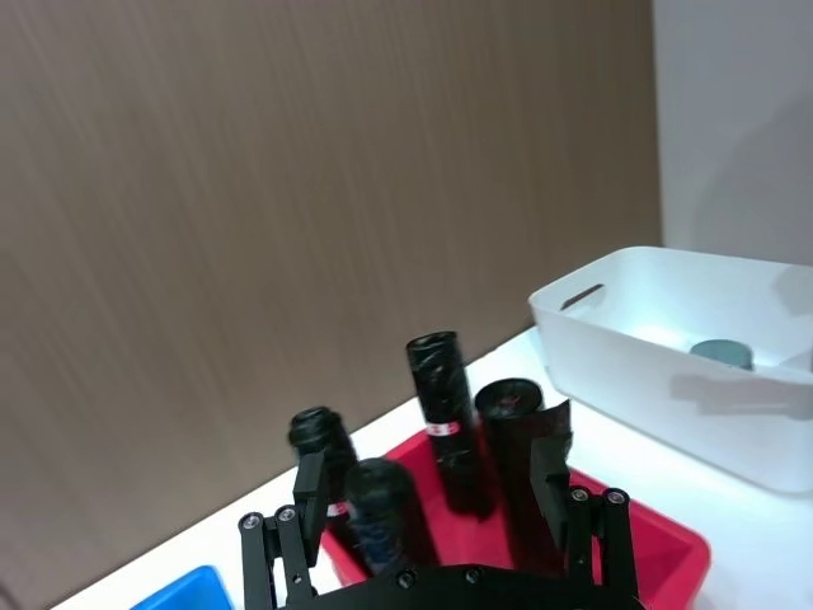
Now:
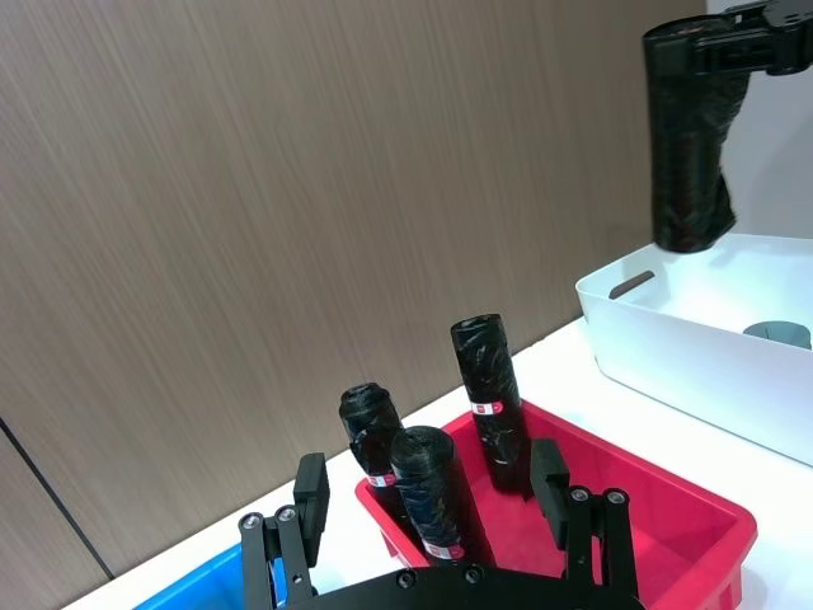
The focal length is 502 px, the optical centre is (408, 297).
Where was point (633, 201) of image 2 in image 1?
[584, 213]
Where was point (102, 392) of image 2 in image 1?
[17, 414]
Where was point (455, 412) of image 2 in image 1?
[407, 426]
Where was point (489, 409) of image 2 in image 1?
[445, 430]
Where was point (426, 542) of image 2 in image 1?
hidden
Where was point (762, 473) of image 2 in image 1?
[708, 490]
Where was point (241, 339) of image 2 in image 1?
[181, 354]
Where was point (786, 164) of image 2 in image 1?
[725, 183]
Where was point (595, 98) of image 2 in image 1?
[550, 110]
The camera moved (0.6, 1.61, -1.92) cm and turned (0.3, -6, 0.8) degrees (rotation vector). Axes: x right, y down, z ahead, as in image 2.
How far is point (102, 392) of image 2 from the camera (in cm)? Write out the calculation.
In image 1: (17, 414)
Lens distortion: small
With the camera's turn undone = (17, 414) rotated by (-0.3, 6, -0.8) degrees = (96, 413)
Shift in y = 413 - 392 = 21 px
Pixels from centre = 413 - 297 = 116 px
Depth = (focal length * move down - pixels from centre * move ahead) / shift = (502 * 1.61 - 116 * (-1.92)) / 21 = (808.22 - (-222.72)) / 21 = 1030.94 / 21 = 49.1 cm
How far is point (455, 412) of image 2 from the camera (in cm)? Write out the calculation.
In image 1: (407, 426)
Lens distortion: small
With the camera's turn undone = (407, 426) rotated by (-0.3, 6, -0.8) degrees = (462, 429)
Shift in y = 429 - 412 = 17 px
Pixels from centre = 429 - 297 = 132 px
Depth = (focal length * move down - pixels from centre * move ahead) / shift = (502 * 1.61 - 132 * (-1.92)) / 17 = (808.22 - (-253.44)) / 17 = 1061.66 / 17 = 62.5 cm
